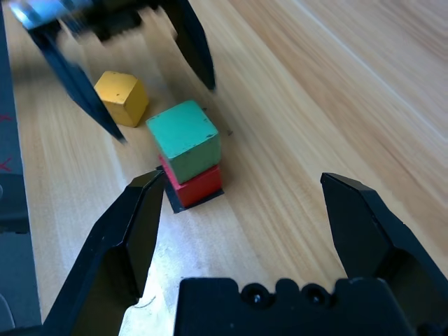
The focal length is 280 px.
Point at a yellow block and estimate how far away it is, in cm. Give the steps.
Pixel: (122, 97)
Edge pixels: (109, 71), (139, 120)
Size in the image = √((139 − 109)² + (120 − 71)²) = 57 px
Physical size ≈ 6.0 cm
Depth = focal length × physical size / size in the image = 280 × 6.0 / 57 = 29.5 cm
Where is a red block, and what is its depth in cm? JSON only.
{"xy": [199, 185], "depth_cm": 23.3}
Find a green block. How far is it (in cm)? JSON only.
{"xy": [185, 141], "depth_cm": 19.6}
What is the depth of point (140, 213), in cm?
9.4
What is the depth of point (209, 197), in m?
0.26
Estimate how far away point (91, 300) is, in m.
0.07
